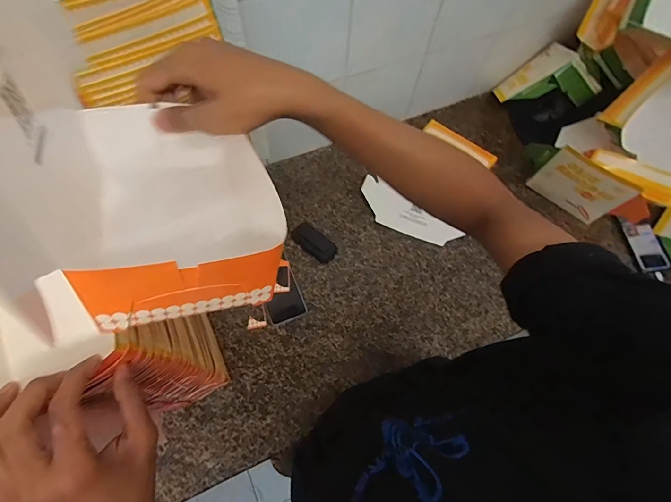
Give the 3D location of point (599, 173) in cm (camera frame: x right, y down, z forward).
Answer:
(53.9, -15.8, 73.2)

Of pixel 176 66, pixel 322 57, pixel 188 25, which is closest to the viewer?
pixel 176 66

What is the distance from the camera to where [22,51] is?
44.5 cm

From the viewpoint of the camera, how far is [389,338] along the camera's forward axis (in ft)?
2.454

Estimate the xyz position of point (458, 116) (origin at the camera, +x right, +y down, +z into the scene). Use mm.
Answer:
(336, -369, 980)

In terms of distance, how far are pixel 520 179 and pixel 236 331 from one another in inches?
30.80

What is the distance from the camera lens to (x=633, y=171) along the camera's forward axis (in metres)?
0.713

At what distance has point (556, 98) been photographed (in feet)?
2.936

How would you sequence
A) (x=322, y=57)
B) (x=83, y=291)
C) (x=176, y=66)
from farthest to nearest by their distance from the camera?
(x=322, y=57)
(x=176, y=66)
(x=83, y=291)

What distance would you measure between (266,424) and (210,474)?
123 mm

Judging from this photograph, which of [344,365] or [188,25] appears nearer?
[188,25]

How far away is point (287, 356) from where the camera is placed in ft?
2.373

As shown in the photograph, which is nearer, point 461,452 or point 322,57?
point 461,452

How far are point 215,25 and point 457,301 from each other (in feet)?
2.168

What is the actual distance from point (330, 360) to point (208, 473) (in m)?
0.293

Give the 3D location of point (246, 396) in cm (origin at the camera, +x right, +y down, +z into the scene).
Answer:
(-17.2, 28.2, 69.3)

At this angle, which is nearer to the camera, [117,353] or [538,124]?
[117,353]

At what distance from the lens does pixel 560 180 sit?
0.805 metres

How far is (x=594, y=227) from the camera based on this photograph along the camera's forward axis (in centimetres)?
84.6

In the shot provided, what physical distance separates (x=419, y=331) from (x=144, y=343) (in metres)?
0.551

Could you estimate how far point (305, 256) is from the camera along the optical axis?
0.808 m

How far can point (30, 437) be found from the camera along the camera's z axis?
24.0 centimetres

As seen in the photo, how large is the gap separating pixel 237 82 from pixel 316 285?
543mm
